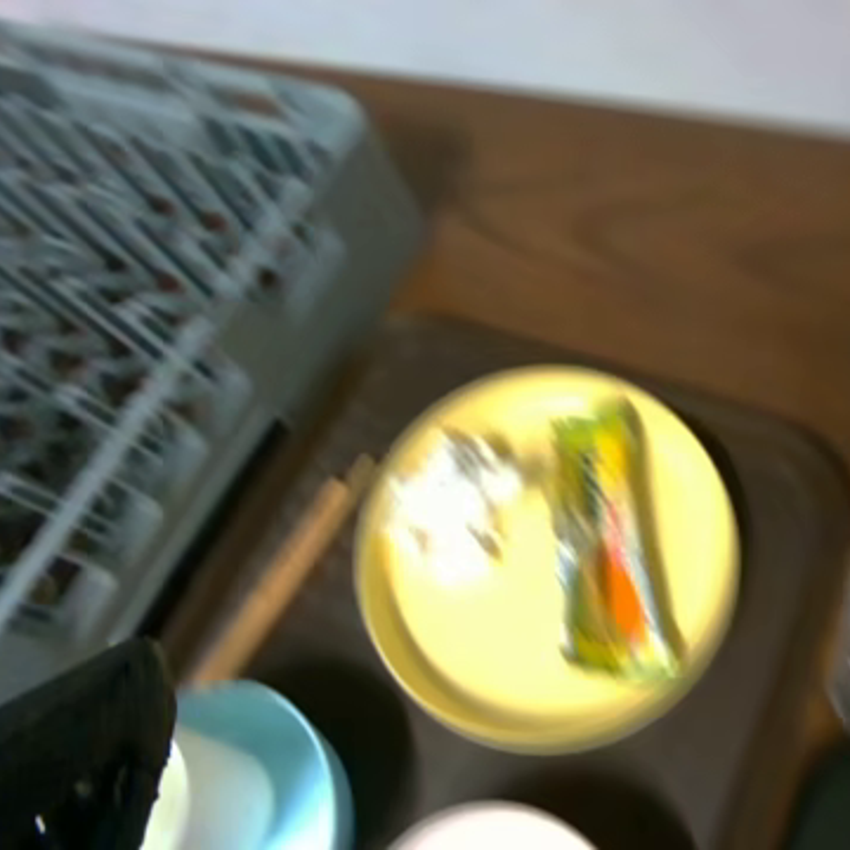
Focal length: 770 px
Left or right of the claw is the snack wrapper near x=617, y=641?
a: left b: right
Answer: b
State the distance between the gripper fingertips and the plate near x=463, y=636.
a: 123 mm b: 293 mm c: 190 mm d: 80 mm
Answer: b
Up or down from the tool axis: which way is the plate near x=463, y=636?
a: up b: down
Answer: b
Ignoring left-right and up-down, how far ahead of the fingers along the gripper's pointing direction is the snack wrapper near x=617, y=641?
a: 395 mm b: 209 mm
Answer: b
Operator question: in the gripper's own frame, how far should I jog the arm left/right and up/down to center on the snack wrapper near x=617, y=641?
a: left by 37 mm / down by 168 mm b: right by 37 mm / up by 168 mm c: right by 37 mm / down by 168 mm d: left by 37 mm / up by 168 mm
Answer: c
